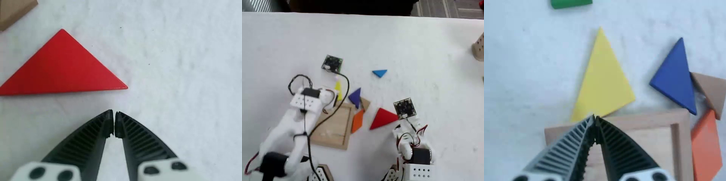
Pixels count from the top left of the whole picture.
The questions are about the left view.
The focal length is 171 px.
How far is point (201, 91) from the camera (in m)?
0.152
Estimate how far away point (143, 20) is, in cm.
14.9
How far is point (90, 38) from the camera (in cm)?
14.1
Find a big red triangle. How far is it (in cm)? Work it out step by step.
Pixel: (61, 68)
Edges: (60, 29), (64, 92)
Span in the image = √((64 - 60)² + (92 - 29)²) = 63 px
Physical span ≈ 4.8 cm
Distance from the camera = focal length · physical span / span in the image = 171 · 4.8 / 63 = 13.0 cm
